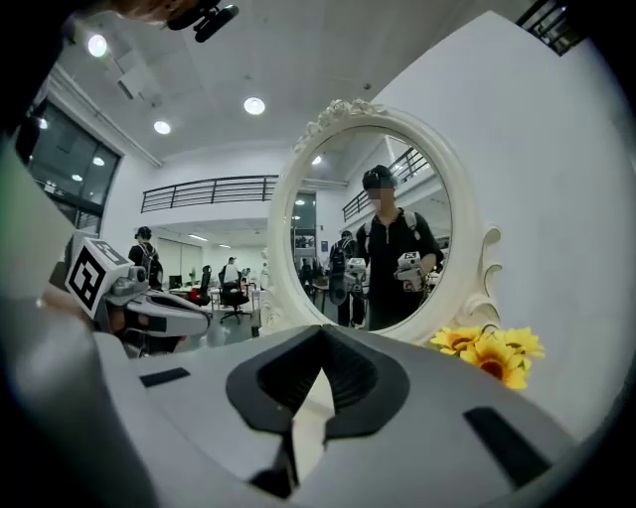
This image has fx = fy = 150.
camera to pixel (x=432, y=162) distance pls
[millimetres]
I'd estimate 254 mm.

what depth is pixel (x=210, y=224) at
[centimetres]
Its depth is about 359.0 cm.

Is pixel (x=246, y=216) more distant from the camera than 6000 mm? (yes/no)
no

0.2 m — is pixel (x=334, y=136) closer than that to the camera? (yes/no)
no

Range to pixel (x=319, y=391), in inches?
10.0 in from the camera.

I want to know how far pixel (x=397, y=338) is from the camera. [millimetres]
Somewhere near 256 mm.

